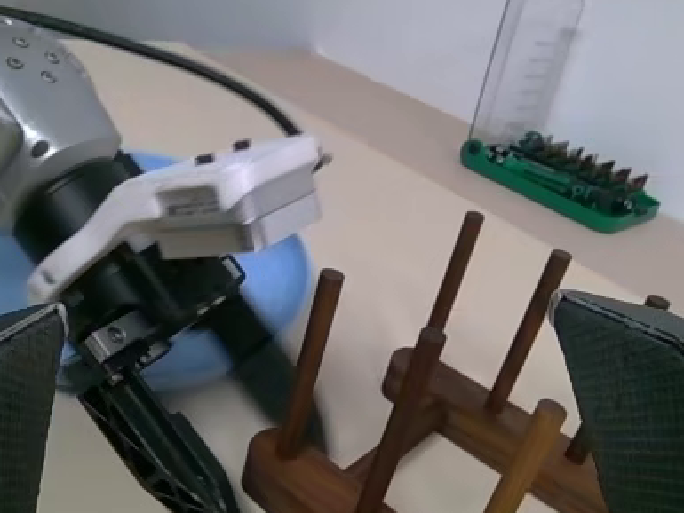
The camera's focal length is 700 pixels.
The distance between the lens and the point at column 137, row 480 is 23.8 cm.
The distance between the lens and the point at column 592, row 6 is 68.9 cm.
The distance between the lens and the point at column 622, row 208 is 61.7 cm.
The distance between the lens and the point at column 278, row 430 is 25.8 cm.
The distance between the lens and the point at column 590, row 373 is 9.9 cm.
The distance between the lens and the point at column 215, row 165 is 18.8 cm.
